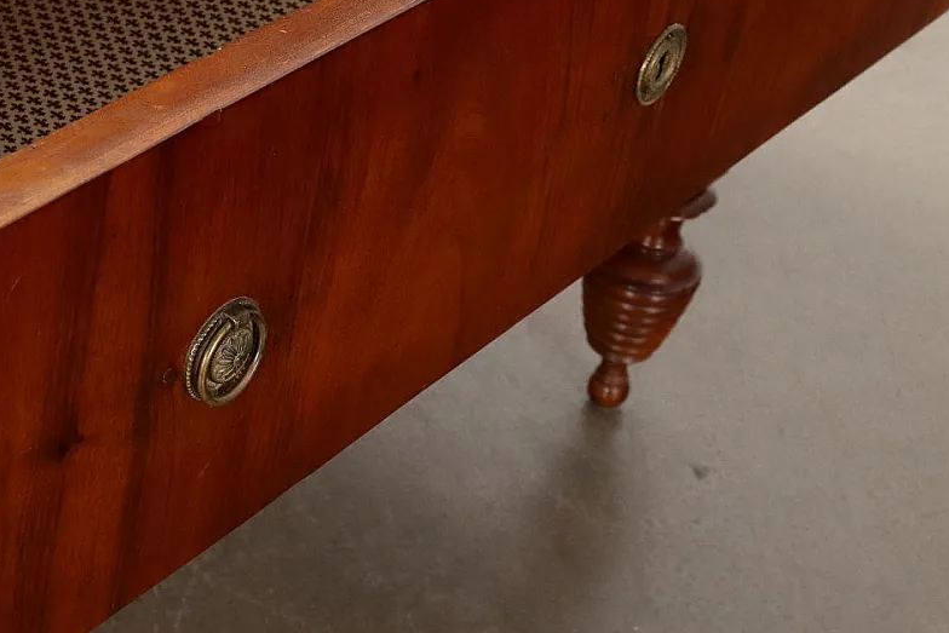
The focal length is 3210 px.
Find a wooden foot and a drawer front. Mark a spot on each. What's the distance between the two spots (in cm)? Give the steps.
Wooden foot: pixel (639, 299), depth ≈ 266.8 cm
Drawer front: pixel (395, 211), depth ≈ 170.5 cm
Difference across the image ≈ 21.7 cm
Depth difference = 266.8 − 170.5 = 96.3 cm
Total distance = √(difference across the image² + depth difference²) = √(21.7² + 96.3²) = 98.7 cm
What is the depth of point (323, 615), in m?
2.555
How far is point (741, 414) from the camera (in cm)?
286.4
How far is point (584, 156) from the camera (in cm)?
187.9
